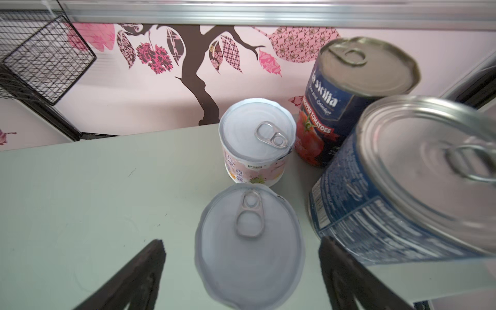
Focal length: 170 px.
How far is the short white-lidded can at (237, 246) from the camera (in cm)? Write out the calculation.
Real span ≈ 7.4 cm
Edges: (194, 246), (304, 246)
Span in the image = 304 - 194 = 110 px
Distance from the camera = focal length × real span / span in the image = 170 × 7.4 / 110 = 11.4 cm
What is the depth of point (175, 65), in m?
0.45
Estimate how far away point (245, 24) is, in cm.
34.5
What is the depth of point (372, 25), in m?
0.29
